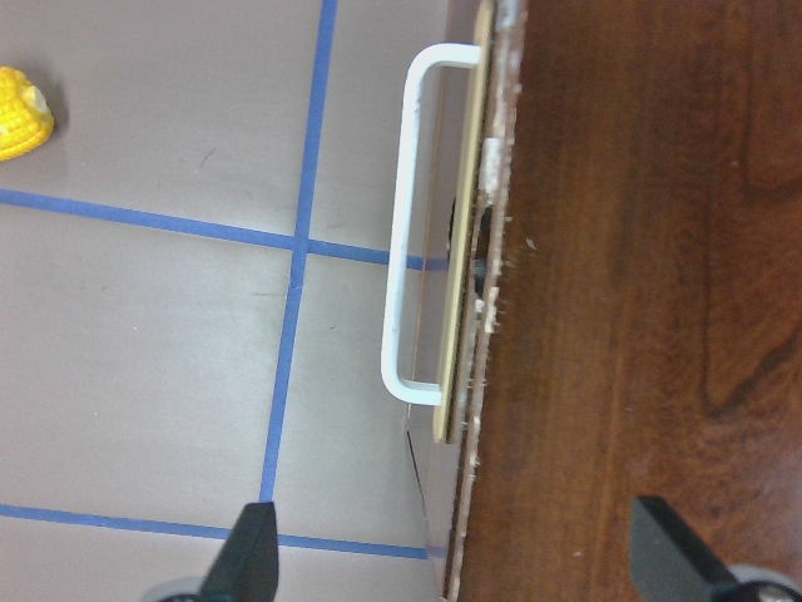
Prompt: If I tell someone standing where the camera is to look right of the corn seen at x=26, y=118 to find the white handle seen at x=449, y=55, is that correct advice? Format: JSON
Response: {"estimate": "yes"}

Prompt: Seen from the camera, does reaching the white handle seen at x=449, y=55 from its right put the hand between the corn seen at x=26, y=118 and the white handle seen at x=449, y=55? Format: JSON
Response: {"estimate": "no"}

